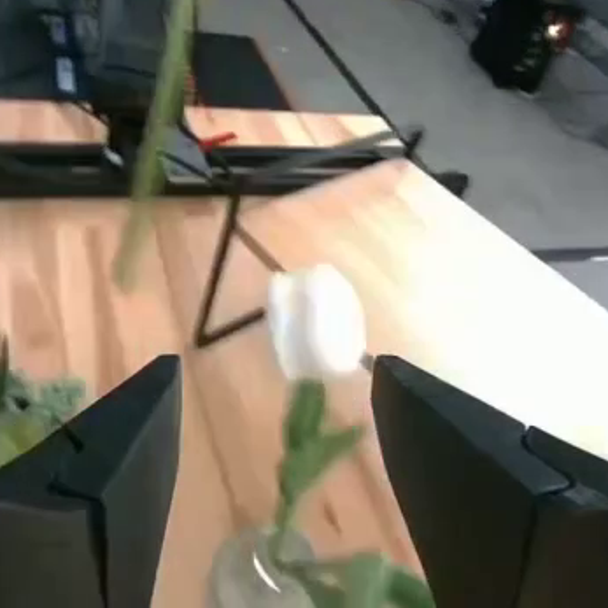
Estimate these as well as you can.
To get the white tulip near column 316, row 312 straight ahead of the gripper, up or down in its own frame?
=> Go down.
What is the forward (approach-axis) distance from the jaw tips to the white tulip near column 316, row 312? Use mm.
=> Still 87 millimetres.
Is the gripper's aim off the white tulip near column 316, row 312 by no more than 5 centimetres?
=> Yes.
